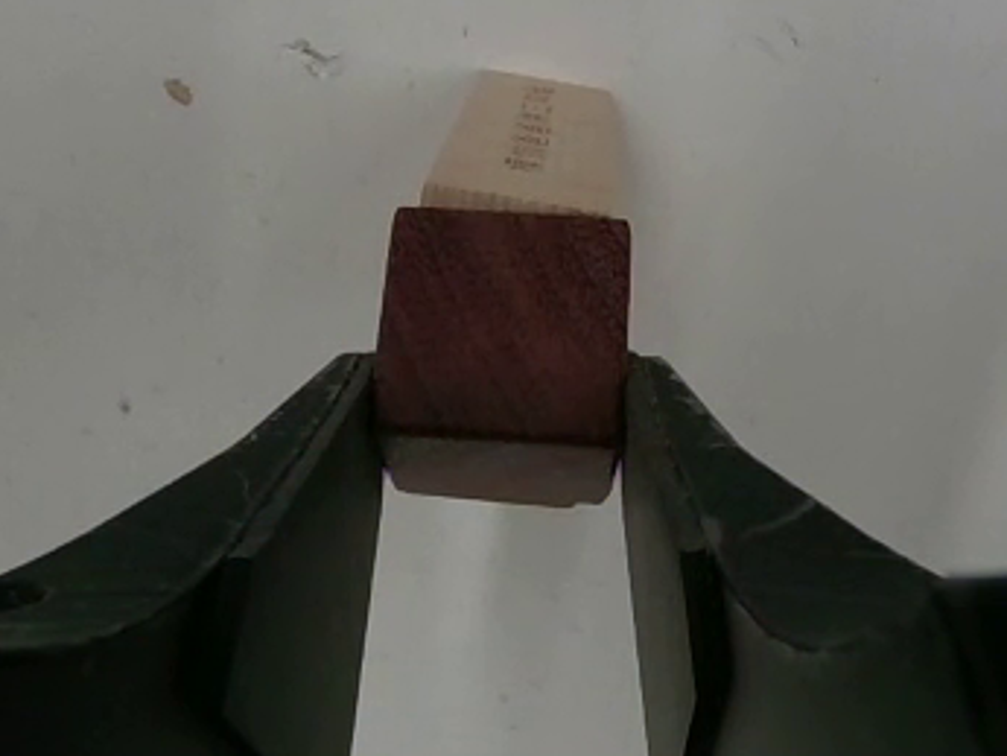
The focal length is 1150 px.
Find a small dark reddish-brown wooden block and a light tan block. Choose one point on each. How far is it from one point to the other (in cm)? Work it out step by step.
Small dark reddish-brown wooden block: at (506, 313), depth ~ 13.6 cm
Light tan block: at (538, 144), depth ~ 16.8 cm
Offset in the image plane ~ 2.3 cm
Depth offset = 16.8 - 13.6 = 3.2 cm
Straight-line distance = sqrt(offset in the image plane**2 + depth offset**2) = sqrt(2.3**2 + 3.2**2) = 3.9 cm
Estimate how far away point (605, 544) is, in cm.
24.6
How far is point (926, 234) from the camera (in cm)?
21.9
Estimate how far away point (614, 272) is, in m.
0.14
